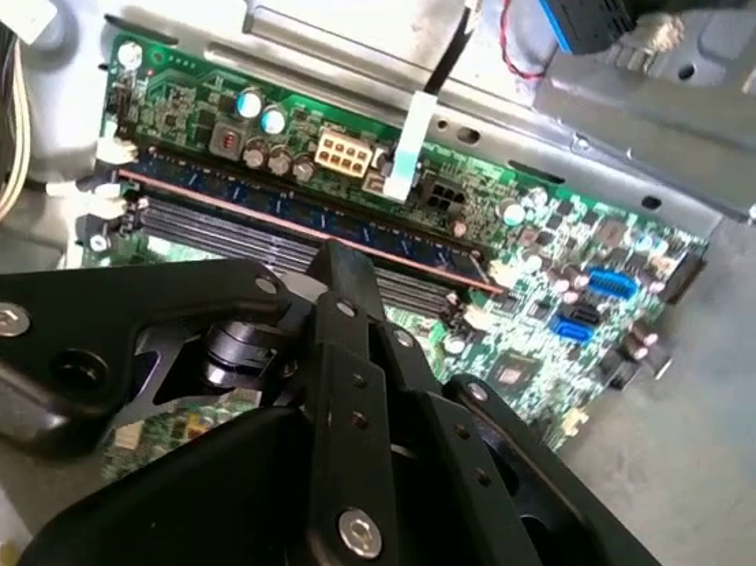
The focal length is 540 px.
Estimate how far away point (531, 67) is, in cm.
20.3
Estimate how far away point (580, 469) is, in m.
0.263
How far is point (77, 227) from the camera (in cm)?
22.2
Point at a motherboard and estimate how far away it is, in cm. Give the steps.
Location: (532, 287)
Endpoints: (102, 129), (666, 353)
Size in pixels = √((666 − 102)² + (353 − 129)²) = 607 px
Real size ≈ 24.9 cm
Depth = focal length × real size / size in pixels = 540 × 24.9 / 607 = 22.2 cm
